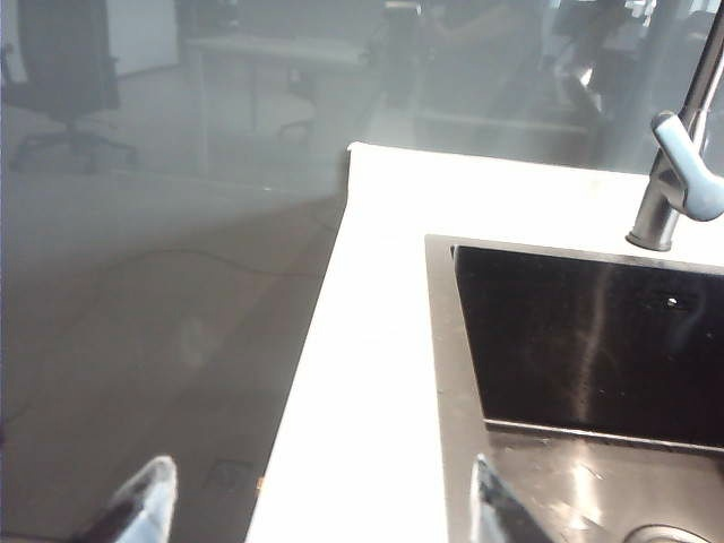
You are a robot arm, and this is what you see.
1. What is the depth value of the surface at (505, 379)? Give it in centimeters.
53.3cm
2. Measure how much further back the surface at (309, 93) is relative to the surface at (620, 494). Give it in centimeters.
8.4cm
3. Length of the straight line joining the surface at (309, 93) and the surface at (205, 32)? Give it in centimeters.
12.4cm
